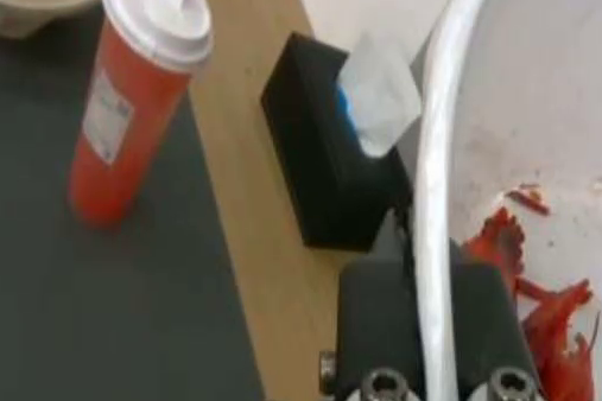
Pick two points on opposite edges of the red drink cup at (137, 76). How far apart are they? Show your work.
True size ≈ 7.6 cm
Edges: (94, 68), (186, 85)
Apparent size = √((186 − 94)² + (85 − 68)²) = 94 px
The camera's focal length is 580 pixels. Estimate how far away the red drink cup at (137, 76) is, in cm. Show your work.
Distance = focal length × true size / apparent size = 580 × 7.6 / 94 = 46.9 cm
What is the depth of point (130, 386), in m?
0.501
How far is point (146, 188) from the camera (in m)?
0.613
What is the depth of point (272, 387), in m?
0.587
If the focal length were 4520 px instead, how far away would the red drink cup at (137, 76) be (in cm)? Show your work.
Distance = focal length × true size / apparent size = 4520 × 7.6 / 94 = 365.4 cm
